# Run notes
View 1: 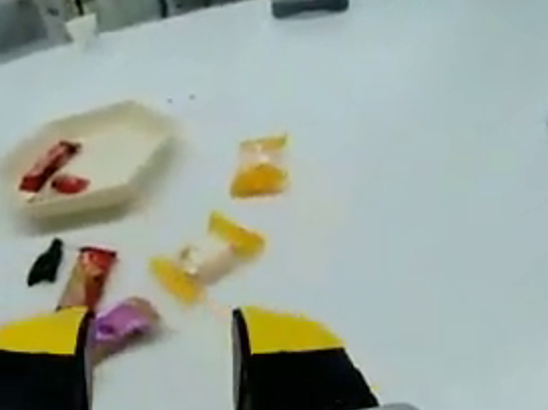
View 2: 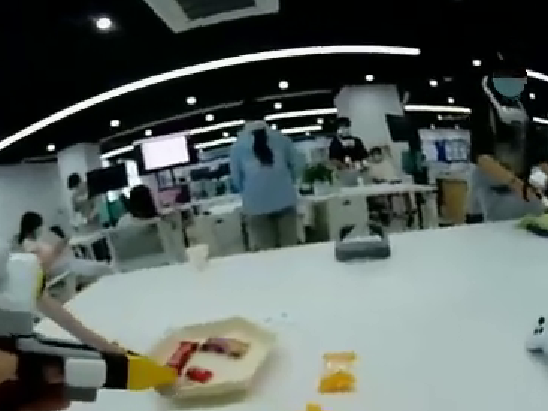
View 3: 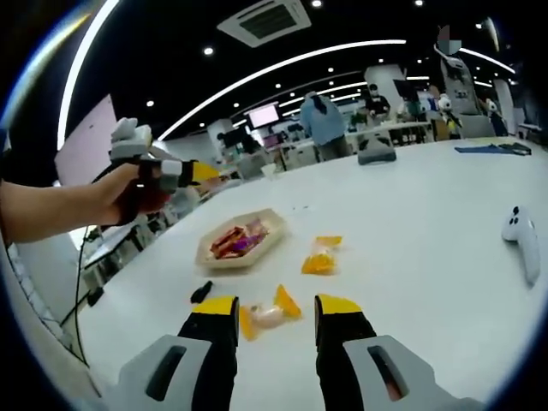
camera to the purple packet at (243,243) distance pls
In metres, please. ~0.343 m.
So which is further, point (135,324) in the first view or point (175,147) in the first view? Point (175,147) in the first view.
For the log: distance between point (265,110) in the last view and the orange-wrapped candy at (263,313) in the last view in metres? ~3.030 m.
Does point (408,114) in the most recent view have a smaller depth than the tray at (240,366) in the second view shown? No.
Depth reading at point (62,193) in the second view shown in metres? ~4.910 m.
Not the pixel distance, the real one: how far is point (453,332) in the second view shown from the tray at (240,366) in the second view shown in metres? ~0.352 m.
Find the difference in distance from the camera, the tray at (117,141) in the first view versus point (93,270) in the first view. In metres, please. ~0.178 m.
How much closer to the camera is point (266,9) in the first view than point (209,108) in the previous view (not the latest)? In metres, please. 4.349 m.
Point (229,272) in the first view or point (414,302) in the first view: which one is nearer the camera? Point (414,302) in the first view.
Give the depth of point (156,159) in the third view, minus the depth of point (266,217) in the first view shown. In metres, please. -0.144 m.
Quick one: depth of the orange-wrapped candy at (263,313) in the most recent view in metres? ~0.181 m.
